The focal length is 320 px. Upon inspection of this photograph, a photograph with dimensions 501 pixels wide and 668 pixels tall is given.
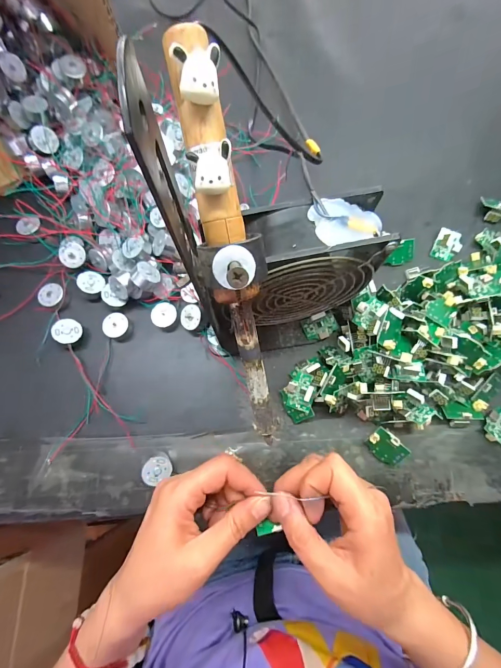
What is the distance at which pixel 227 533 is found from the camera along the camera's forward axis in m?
0.21

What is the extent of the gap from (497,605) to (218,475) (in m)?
1.12

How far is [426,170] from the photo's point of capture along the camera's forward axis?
0.35 meters

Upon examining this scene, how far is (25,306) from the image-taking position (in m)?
0.32

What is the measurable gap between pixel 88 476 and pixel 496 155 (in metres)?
0.53

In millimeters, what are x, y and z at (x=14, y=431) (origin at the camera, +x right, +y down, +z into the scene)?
(-209, 86, 284)

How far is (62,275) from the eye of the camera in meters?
0.31

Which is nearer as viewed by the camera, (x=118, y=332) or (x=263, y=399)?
(x=263, y=399)

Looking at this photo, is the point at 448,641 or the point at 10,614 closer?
the point at 448,641

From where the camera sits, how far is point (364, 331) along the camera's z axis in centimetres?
27.4

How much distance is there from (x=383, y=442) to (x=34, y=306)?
1.146ft

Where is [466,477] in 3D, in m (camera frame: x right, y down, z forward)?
(0.182, 0.120, 0.268)

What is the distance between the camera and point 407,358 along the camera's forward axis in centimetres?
24.0

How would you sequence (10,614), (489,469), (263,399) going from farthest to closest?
(10,614) > (489,469) > (263,399)

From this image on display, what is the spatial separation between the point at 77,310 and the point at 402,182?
36.6cm

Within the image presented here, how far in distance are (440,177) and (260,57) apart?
0.26 meters

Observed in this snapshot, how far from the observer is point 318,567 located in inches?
7.60

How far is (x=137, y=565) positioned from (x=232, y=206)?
0.22 m

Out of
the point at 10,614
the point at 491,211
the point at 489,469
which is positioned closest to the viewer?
the point at 489,469

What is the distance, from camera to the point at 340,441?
0.908 feet

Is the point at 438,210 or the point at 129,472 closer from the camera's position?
the point at 129,472

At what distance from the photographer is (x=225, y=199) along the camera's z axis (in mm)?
152

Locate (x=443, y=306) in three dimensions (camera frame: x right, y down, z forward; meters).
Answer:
(0.169, -0.024, 0.281)
